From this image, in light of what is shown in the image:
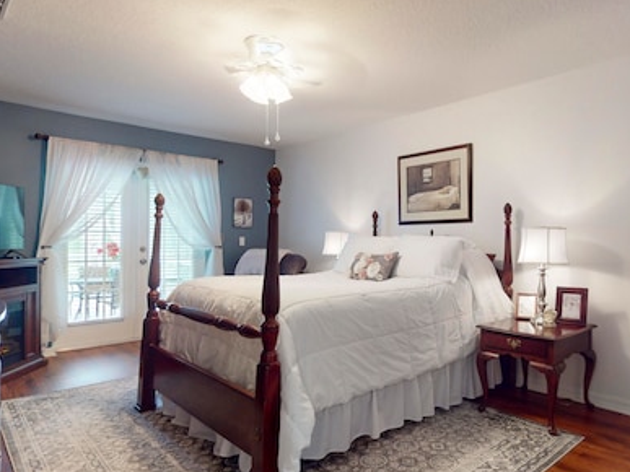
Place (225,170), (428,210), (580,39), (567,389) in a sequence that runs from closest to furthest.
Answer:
1. (580,39)
2. (567,389)
3. (428,210)
4. (225,170)

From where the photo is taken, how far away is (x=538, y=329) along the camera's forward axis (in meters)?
2.66

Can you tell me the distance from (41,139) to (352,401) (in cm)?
412

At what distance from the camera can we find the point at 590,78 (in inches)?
114

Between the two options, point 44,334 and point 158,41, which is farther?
point 44,334

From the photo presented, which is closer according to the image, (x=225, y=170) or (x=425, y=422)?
(x=425, y=422)

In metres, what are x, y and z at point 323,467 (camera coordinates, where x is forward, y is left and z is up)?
(2.22, -0.06, -1.17)

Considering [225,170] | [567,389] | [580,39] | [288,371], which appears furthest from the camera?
[225,170]

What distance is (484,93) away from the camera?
358cm

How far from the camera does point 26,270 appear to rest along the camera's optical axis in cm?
443

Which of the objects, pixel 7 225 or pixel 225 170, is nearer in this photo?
pixel 7 225

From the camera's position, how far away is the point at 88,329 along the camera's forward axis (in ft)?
16.6

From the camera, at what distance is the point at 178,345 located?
9.55ft

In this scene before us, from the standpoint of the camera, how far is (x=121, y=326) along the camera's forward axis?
5.28 metres

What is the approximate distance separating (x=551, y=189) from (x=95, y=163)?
4.45 metres

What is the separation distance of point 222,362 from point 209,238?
3.35m

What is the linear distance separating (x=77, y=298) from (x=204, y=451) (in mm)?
3175

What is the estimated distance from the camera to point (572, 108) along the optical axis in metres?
3.00

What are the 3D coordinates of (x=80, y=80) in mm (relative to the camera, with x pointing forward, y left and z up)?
(3847, 1815, 1236)

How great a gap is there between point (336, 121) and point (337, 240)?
1.27 metres

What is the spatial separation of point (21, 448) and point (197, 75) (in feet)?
8.67

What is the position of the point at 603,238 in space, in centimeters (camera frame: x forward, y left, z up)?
(281, -204, -2)

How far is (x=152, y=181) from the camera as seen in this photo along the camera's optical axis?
5.39m
